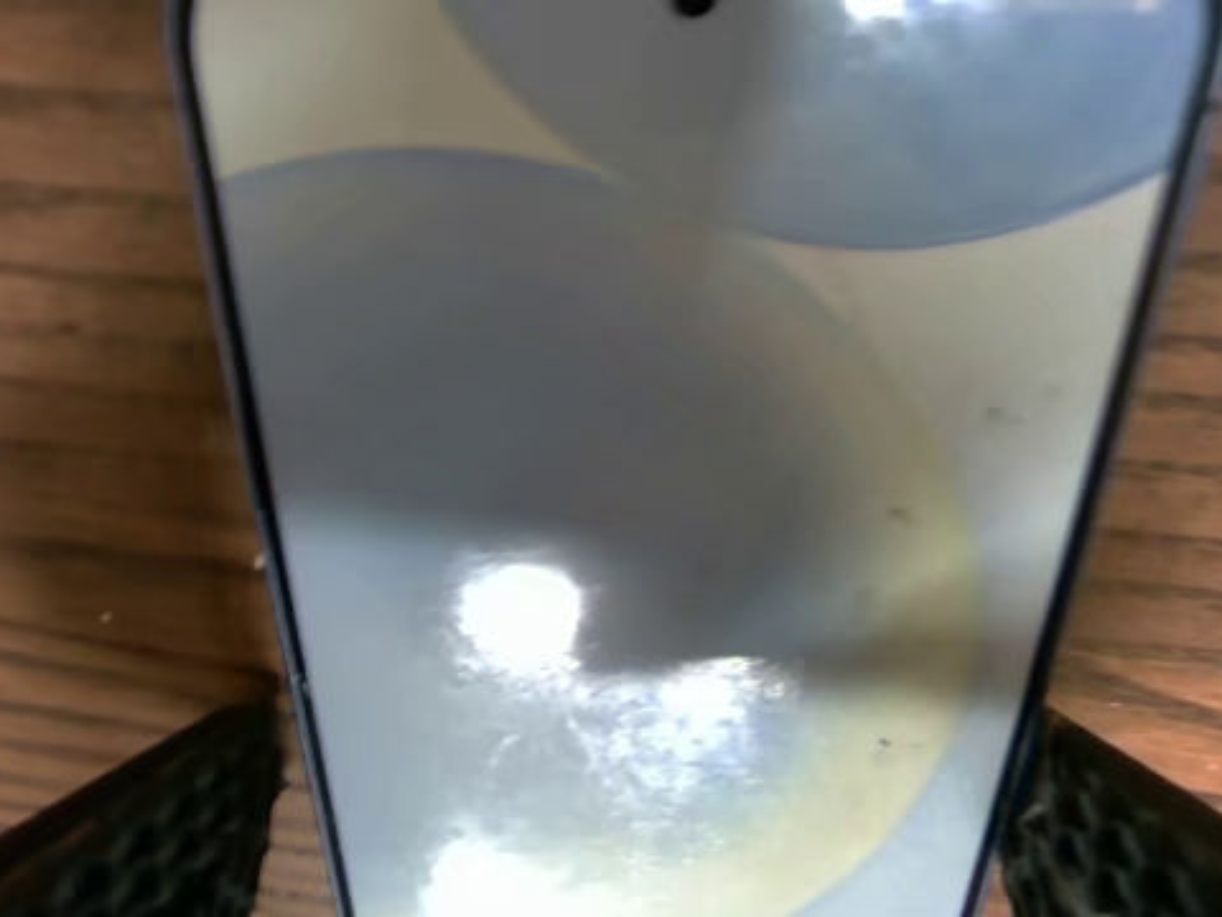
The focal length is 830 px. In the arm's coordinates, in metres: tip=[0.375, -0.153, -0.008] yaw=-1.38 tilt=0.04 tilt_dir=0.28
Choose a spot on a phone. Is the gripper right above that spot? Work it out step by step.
Phone: pixel (688, 268)
Spot straight below the gripper: (594, 747)
Error right in the image ~ 0.008 m
Error up in the image ~ 0.056 m
Image right, in the arm's axes = (cos(yaw), sin(yaw)) = (cos(-1.38), sin(-1.38)) = (0.190, -0.982)
Image up, in the arm's axes = (-sin(yaw), cos(yaw)) = (0.982, 0.190)
Move = error right * image right + error up * image up = 0.008 * (0.190, -0.982) + 0.056 * (0.982, 0.190) = (0.057, 0.003) m
Target = tip + move = (0.375, -0.153) + (0.057, 0.003) = (0.432, -0.150) m
Length of the move = sqrt(0.057**2 + 0.003**2) = 0.057 m
Lined up (within 0.02 m)? 0.057 >= 0.02, so no
